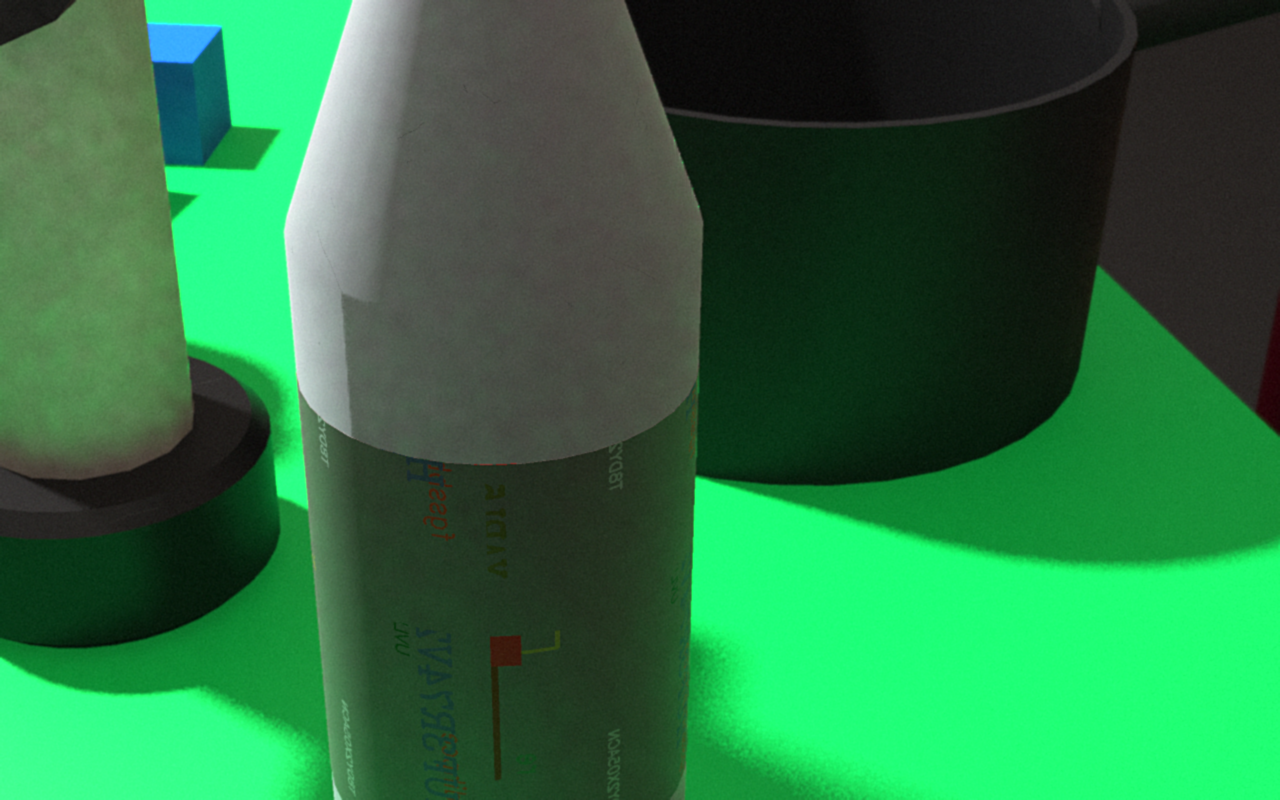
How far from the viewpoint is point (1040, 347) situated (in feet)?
1.58

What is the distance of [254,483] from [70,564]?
44 mm

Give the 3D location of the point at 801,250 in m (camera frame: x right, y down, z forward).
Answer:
(0.037, -0.034, 0.440)

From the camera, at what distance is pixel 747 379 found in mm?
459

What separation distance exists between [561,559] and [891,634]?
0.540 feet

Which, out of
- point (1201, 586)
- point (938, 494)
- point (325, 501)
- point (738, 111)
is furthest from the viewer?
point (738, 111)

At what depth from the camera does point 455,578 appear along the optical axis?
0.898ft

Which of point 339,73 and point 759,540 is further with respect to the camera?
point 759,540

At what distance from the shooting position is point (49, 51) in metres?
0.36

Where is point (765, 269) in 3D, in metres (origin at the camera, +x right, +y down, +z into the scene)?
(0.029, -0.030, 0.443)

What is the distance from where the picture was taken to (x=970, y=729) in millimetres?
394

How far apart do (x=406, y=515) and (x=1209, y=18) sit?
0.33 metres

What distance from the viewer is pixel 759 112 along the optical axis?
1.959 ft

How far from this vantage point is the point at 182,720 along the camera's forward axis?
1.292ft

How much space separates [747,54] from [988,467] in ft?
0.56

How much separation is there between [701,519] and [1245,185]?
212.1 cm

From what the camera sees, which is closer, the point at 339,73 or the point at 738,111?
the point at 339,73

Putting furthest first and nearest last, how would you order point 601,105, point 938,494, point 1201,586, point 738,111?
point 738,111
point 938,494
point 1201,586
point 601,105

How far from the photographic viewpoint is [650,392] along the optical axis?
0.27 metres

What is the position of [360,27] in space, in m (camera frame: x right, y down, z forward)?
(-0.037, -0.049, 0.254)

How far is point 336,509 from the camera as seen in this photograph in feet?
0.92

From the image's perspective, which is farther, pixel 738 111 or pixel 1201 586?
pixel 738 111

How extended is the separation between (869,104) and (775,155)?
0.560 feet
